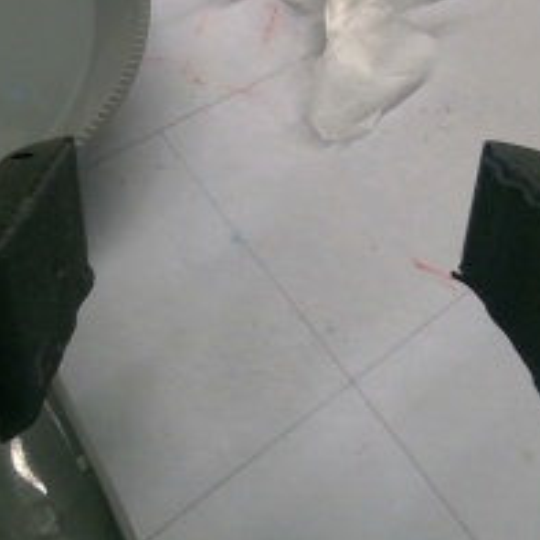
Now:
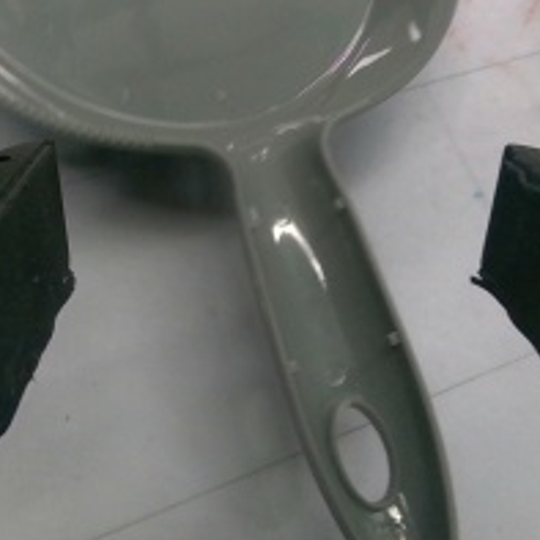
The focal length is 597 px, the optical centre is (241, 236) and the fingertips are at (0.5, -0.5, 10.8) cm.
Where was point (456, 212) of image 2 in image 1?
[212, 264]
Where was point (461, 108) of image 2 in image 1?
[205, 146]
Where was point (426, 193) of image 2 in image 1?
[175, 250]
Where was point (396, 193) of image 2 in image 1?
[140, 258]
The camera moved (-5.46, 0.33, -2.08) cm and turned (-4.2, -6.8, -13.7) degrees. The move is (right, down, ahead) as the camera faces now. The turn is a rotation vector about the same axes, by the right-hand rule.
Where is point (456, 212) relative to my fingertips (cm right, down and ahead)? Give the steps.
Match in image 1: (212, 264)
Lens distortion: small
With the camera's turn undone = (212, 264) rotated by (4.2, 6.8, 13.7) degrees = (282, 221)
Disparity in x = 282 - 456 = -174 px
Pixels from centre = 282 - 241 = 41 px
Depth = (focal length * move right - pixels from centre * move ahead) / disparity = (597 * (-5.46) - 41 * (-2.08)) / (-174) = (-3259.62 - (-85.28)) / (-174) = -3174.34 / (-174) = 18.2 cm
Right of the camera = (x - centre x) * depth / focal length = (456 - 241) * 18.2 / 597 = 6.6 cm
Down from the camera = (y - centre y) * depth / focal length = (212 - 236) * 18.2 / 597 = -0.7 cm
From the fingertips = (right, down, depth) - fingertips = (6.6, -0.7, 18.2) - (0.5, -0.5, 10.8) = (6.1, -0.2, 7.4) cm
Between the fingers? no
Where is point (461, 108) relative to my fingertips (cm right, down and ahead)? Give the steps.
Match in image 1: (205, 146)
Lens distortion: small
With the camera's turn undone = (205, 146) rotated by (4.2, 6.8, 13.7) degrees = (303, 103)
Disparity in x = 303 - 461 = -158 px
Pixels from centre = 303 - 241 = 62 px
Depth = (focal length * move right - pixels from centre * move ahead) / disparity = (597 * (-5.46) - 62 * (-2.08)) / (-158) = (-3259.62 - (-128.96)) / (-158) = -3130.66 / (-158) = 19.8 cm
Right of the camera = (x - centre x) * depth / focal length = (461 - 241) * 19.8 / 597 = 7.3 cm
Down from the camera = (y - centre y) * depth / focal length = (108 - 236) * 19.8 / 597 = -4.2 cm
From the fingertips = (right, down, depth) - fingertips = (7.3, -4.2, 19.8) - (0.5, -0.5, 10.8) = (6.8, -3.7, 9.0) cm
Between the fingers? no
